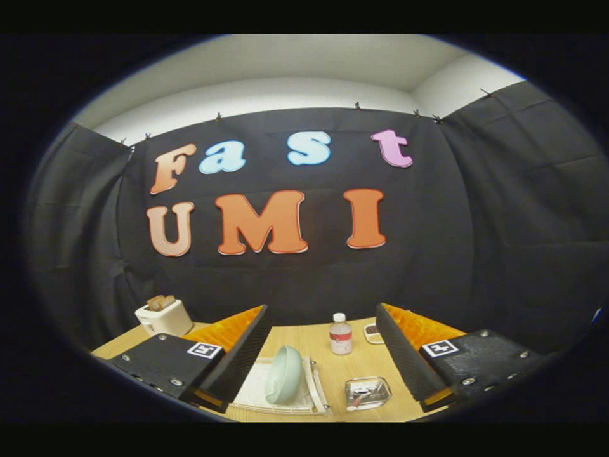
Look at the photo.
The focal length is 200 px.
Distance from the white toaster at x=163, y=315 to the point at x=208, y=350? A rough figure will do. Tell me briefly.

About 72 centimeters apart.

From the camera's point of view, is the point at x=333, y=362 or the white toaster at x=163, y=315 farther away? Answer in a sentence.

The white toaster at x=163, y=315 is further away.

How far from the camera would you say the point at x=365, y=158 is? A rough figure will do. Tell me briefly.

Looks like 76 centimeters.

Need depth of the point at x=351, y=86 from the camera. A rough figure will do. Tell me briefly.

Somewhere near 92 centimeters.

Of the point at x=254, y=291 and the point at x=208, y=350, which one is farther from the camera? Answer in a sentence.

The point at x=254, y=291 is the more distant one.

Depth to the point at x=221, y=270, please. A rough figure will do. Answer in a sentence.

I'd say 72 centimeters.

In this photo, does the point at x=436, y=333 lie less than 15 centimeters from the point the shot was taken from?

yes

